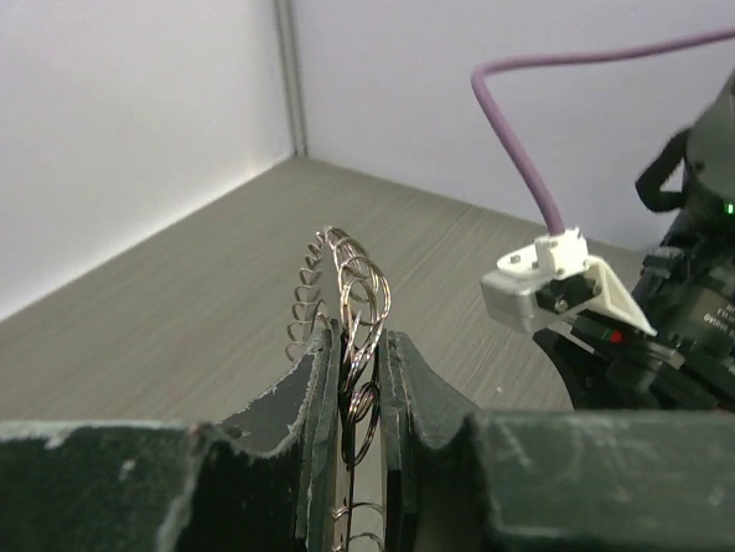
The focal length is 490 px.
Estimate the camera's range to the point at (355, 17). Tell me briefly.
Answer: Depth: 0.819 metres.
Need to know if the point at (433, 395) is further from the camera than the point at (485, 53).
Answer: no
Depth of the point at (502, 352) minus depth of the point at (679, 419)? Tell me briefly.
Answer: Around 0.536 metres deeper.
